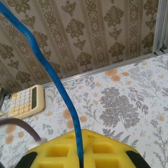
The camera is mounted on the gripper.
(1) How wide is the calculator at pixel <26, 101>, so I know how far to open the claw? (Unit: mm)
Solution: 131 millimeters
(2) Give the depth of the calculator at pixel <26, 101> relative to the camera. (Unit: mm)
Solution: 487 millimeters
